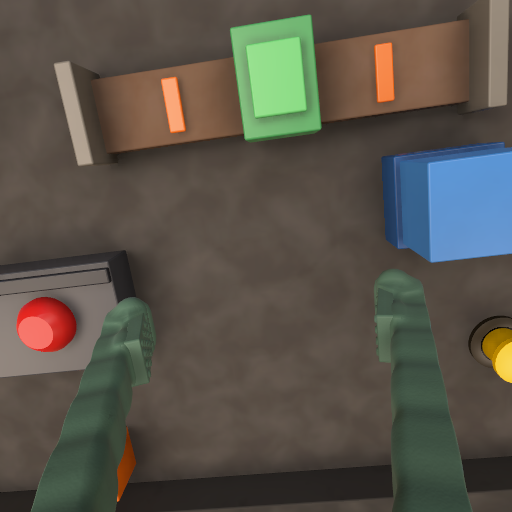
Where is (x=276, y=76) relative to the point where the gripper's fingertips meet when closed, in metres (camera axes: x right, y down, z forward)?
(0.014, -0.167, 0.137)

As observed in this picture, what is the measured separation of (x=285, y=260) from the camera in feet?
1.43

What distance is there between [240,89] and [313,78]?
6.0 centimetres

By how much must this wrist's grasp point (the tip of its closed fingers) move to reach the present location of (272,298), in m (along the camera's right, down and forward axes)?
(0.016, 0.026, 0.275)

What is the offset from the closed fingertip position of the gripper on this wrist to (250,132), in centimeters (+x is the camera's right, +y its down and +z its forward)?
(-0.7, -12.8, 15.5)

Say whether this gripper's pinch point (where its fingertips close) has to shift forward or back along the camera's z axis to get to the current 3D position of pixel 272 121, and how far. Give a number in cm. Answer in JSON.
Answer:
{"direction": "forward", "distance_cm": 15.2}

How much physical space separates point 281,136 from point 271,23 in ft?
0.29

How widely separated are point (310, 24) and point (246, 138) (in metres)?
0.10

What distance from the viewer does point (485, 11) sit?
317 mm

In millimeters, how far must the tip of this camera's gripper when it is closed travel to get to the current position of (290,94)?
210

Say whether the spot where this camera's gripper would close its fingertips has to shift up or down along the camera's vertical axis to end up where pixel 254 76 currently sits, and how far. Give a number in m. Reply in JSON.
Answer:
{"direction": "up", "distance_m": 0.168}

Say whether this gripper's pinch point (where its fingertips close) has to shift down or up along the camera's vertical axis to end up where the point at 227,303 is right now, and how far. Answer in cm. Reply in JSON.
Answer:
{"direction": "down", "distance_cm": 3.2}

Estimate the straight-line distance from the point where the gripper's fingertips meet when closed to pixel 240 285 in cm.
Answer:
27.4

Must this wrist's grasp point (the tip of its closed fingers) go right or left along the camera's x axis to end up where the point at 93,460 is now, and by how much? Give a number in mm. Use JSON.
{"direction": "left", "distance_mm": 37}

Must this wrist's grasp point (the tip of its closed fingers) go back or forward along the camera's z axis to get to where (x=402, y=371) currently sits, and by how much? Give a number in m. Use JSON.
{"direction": "back", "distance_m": 0.074}

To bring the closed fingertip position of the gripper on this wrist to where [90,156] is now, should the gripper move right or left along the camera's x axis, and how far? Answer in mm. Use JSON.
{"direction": "left", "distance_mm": 156}

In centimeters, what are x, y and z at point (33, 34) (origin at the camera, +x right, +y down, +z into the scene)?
(-22.5, -22.4, 38.9)

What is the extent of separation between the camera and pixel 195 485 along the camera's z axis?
0.50 meters

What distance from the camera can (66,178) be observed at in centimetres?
42.4

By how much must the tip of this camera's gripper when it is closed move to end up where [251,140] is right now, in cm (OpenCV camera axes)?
(-0.7, -12.5, 16.8)
